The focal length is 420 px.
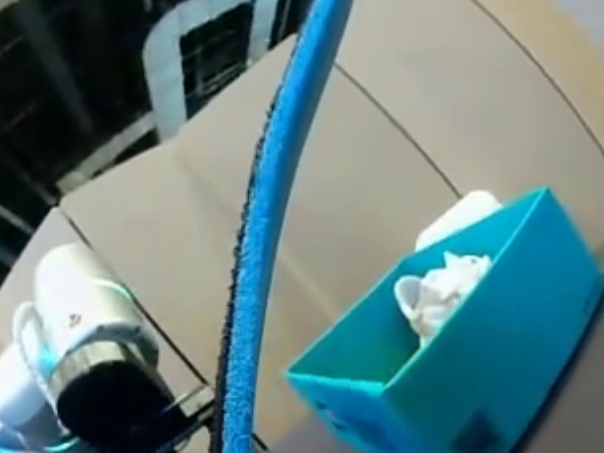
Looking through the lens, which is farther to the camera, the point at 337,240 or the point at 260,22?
the point at 260,22

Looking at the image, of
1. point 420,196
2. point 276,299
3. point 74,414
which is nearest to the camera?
point 74,414

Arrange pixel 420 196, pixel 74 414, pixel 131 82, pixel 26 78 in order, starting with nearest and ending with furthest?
pixel 74 414, pixel 420 196, pixel 26 78, pixel 131 82

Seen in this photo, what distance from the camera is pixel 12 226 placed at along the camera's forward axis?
4758mm

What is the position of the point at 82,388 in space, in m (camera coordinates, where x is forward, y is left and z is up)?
(0.214, 0.133, -0.096)

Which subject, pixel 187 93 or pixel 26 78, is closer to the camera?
pixel 26 78

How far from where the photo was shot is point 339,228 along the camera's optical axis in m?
1.877

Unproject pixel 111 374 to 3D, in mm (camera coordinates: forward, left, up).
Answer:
(226, 117, -89)

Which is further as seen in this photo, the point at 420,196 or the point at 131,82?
the point at 131,82

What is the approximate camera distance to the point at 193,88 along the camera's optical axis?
555.1 cm

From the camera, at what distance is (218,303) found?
166.5cm

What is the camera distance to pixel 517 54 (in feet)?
5.850

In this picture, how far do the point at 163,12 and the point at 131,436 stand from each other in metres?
5.177

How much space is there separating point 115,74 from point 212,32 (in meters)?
1.368

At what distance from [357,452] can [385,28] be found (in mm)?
1932

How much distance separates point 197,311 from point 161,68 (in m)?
4.321

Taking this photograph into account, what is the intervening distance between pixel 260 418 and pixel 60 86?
172.98 inches

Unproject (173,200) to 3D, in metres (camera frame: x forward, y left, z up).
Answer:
(1.786, 0.561, 0.125)

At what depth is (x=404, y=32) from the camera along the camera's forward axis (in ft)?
6.172

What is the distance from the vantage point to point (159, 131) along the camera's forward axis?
5658mm

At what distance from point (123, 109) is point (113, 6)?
5.271 ft

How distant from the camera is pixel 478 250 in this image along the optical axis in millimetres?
541

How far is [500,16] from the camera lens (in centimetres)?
176.5
